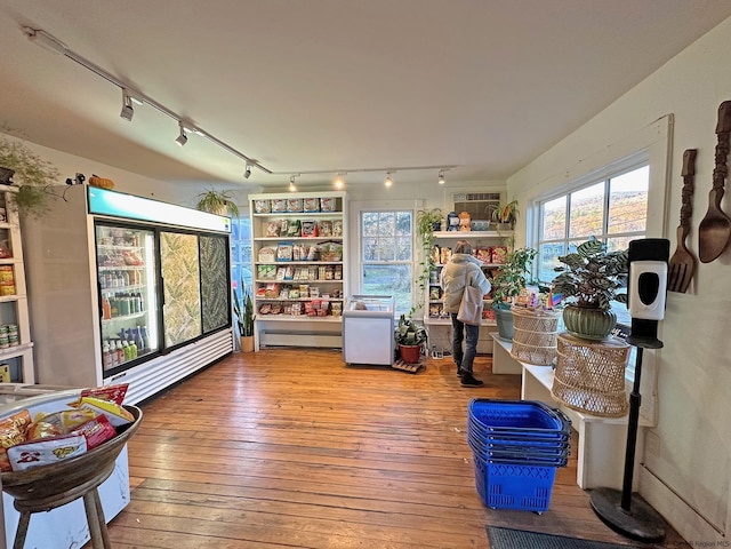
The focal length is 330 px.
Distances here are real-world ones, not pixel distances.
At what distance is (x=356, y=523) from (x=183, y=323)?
2884 mm

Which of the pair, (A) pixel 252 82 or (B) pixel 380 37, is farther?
(A) pixel 252 82

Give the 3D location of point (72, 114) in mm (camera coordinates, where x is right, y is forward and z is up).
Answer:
(-2107, 2346, 1146)

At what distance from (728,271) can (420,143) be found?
224 cm

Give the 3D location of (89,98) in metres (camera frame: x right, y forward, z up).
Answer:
(-1.79, 2.12, 1.14)

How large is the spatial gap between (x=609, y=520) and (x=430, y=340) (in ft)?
9.62

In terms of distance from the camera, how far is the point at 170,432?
261cm

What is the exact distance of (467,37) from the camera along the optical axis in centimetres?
154

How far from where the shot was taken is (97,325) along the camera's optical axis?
2.62 meters

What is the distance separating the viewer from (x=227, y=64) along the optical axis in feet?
5.76

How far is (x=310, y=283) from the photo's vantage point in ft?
15.9

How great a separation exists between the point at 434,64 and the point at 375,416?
263cm

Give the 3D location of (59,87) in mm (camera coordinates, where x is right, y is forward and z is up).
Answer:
(-1852, 1978, 1132)

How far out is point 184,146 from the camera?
3.06 m

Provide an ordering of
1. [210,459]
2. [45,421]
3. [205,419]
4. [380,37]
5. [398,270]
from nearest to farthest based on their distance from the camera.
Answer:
[45,421] < [380,37] < [210,459] < [205,419] < [398,270]

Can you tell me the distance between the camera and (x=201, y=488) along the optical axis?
2.00m

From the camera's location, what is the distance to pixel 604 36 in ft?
5.05

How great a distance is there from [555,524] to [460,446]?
2.46 feet

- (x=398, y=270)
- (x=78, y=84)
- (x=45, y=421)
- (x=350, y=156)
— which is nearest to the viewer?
(x=45, y=421)

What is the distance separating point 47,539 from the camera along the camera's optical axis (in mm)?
1437

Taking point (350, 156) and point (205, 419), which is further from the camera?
point (350, 156)

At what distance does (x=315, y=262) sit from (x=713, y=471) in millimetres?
4012
